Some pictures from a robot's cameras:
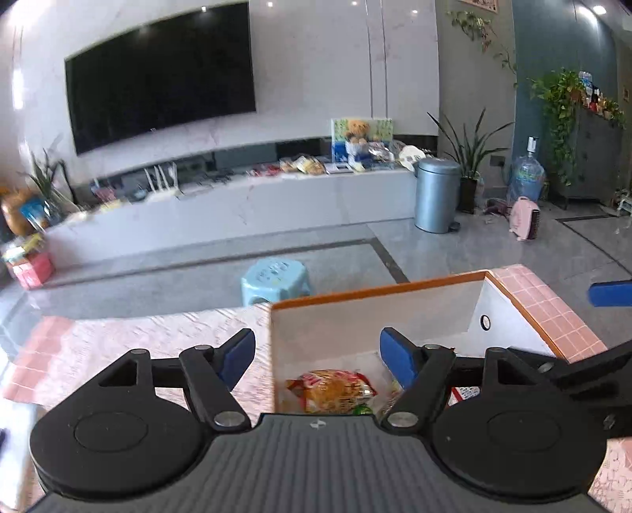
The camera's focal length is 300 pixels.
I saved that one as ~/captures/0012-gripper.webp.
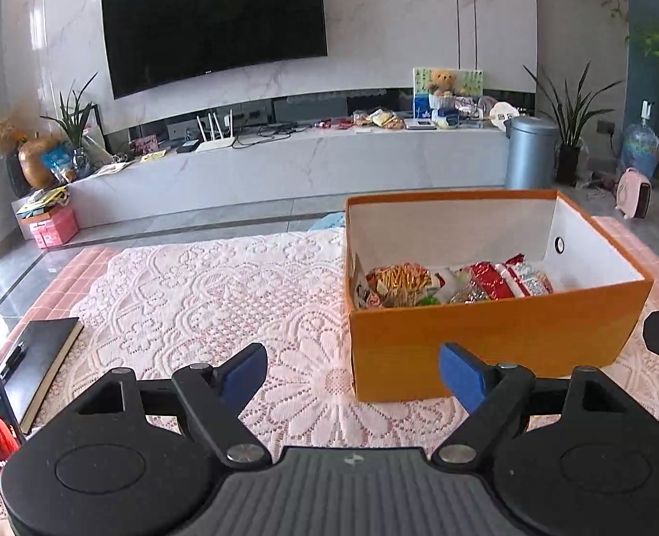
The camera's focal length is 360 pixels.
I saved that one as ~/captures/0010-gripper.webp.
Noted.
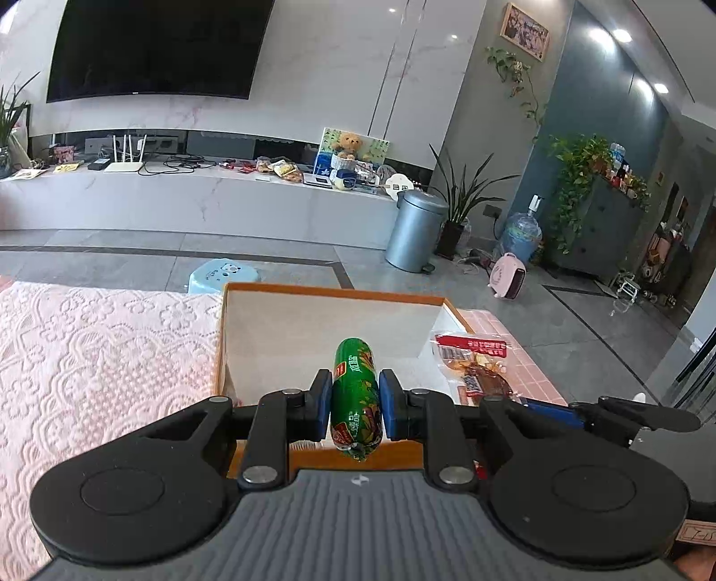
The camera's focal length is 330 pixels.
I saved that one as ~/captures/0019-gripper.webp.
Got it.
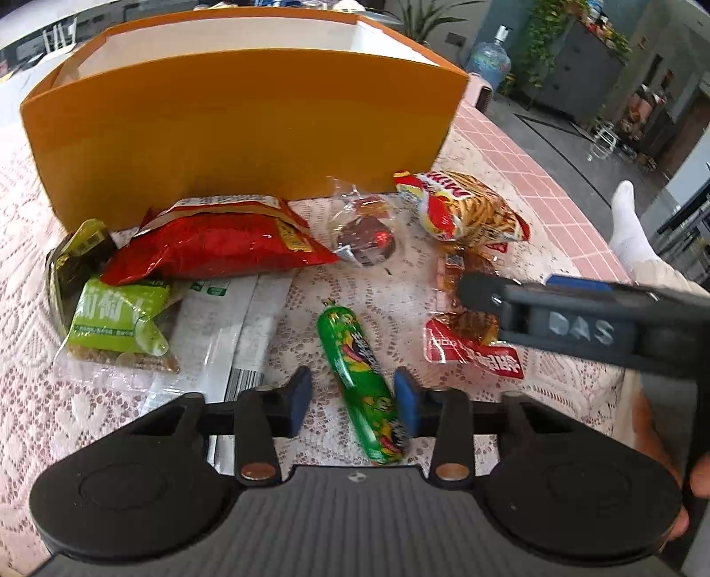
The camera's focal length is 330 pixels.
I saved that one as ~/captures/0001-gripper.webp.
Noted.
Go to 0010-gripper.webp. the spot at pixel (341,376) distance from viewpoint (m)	0.36
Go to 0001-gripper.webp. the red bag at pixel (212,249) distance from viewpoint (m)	0.15
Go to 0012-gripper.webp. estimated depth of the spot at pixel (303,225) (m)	1.69
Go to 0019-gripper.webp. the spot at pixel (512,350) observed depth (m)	0.61
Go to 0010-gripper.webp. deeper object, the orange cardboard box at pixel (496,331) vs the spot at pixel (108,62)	spot at pixel (108,62)
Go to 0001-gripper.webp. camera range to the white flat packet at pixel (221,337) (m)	0.16
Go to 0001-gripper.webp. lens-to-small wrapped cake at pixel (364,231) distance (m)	0.19
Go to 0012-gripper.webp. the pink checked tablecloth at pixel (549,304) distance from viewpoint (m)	0.45
